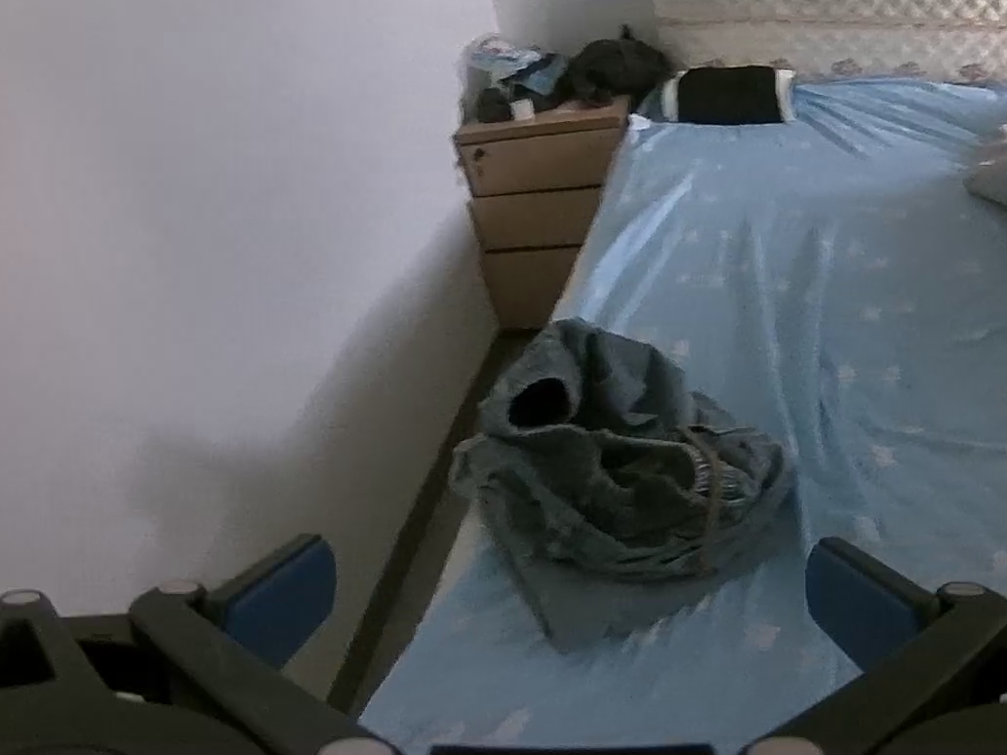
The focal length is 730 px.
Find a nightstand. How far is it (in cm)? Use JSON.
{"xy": [535, 178], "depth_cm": 158.8}
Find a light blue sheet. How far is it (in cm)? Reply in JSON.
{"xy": [974, 419], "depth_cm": 69.7}
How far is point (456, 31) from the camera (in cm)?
156.3
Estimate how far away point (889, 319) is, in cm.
85.6
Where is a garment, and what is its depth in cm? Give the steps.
Position in the image: (616, 486)
Endpoints: (536, 338), (701, 598)
Size in the image = sqrt((701 - 536)^2 + (598 - 338)^2) = 308 px
Physical size: about 27.0 cm
Distance from the camera = focal length * physical size / size in the image = 730 * 27.0 / 308 = 64.0 cm
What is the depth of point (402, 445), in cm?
140.1
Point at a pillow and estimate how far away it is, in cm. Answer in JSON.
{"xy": [713, 94], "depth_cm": 143.5}
